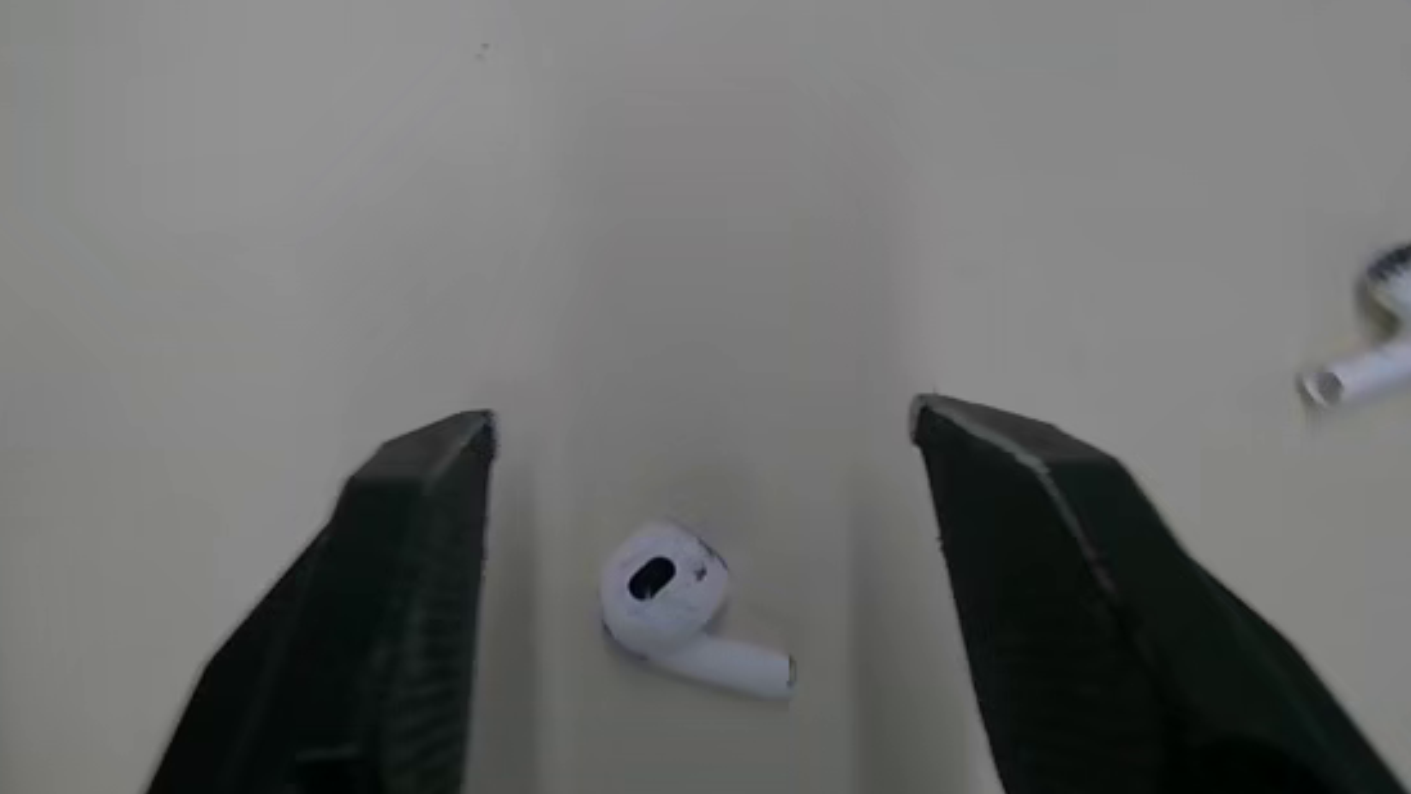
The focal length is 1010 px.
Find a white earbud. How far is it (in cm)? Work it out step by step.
Location: (661, 576)
Edge pixels: (674, 671), (729, 579)
Apparent size = sqrt((729 - 674)^2 + (671 - 579)^2) = 107 px
Actual size ≈ 1.4 cm
Depth = focal length * actual size / apparent size = 1010 * 1.4 / 107 = 13.2 cm
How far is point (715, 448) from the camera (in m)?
0.131
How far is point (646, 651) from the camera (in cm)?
12.7
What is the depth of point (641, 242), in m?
0.133
